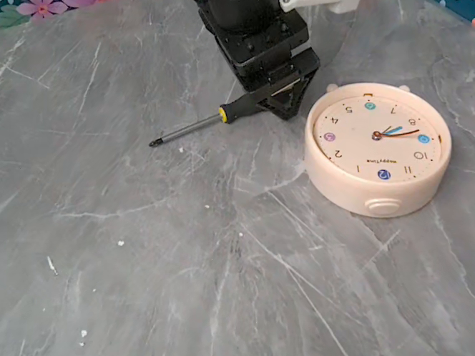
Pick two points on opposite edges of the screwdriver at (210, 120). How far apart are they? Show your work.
Actual size ~ 15.3 cm
Endpoints: (152, 147), (299, 81)
Apparent size = sqrt((299 - 152)**2 + (147 - 81)**2) = 161 px
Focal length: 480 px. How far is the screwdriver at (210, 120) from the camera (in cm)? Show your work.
Depth = focal length * actual size / apparent size = 480 * 15.3 / 161 = 45.6 cm
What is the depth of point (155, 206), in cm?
40.8
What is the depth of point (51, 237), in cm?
38.3
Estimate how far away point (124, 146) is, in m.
0.457
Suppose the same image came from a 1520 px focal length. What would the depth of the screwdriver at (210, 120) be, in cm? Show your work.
Depth = focal length * actual size / apparent size = 1520 * 15.3 / 161 = 144.4 cm
